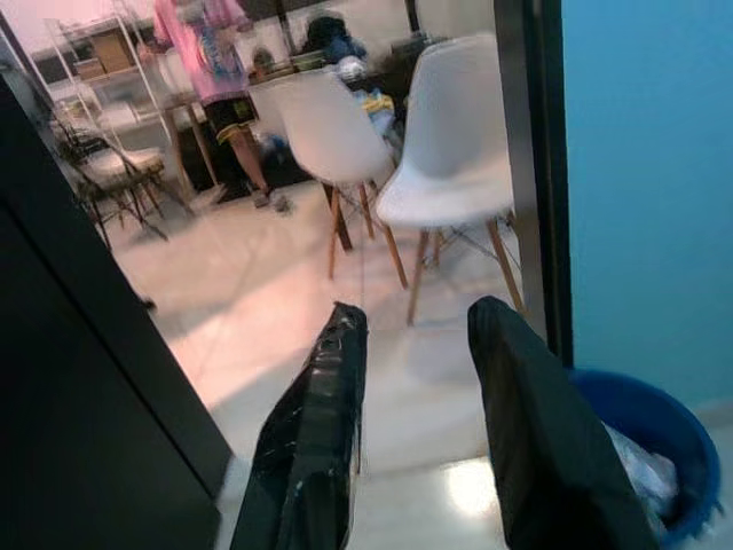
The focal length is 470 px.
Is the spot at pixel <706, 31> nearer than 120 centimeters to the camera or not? Yes.
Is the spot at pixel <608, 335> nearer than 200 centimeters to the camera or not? Yes.
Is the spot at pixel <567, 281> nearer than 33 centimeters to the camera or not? No.
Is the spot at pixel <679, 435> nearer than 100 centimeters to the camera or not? Yes.
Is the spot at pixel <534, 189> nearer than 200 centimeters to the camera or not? Yes.
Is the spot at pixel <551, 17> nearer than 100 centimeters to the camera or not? Yes.
